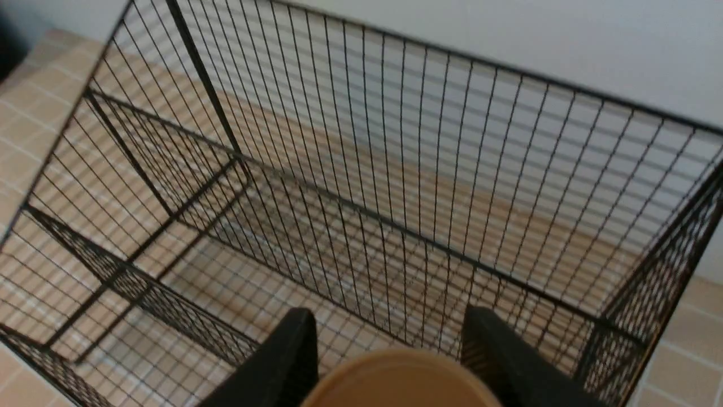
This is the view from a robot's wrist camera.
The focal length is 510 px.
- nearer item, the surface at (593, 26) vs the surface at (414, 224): The surface at (593, 26)
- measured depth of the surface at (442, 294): 44.4 centimeters
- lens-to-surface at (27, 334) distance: 45.4 centimeters
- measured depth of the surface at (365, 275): 46.3 centimeters
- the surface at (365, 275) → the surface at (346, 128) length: 19.0 centimeters
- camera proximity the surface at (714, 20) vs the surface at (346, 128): The surface at (714, 20)
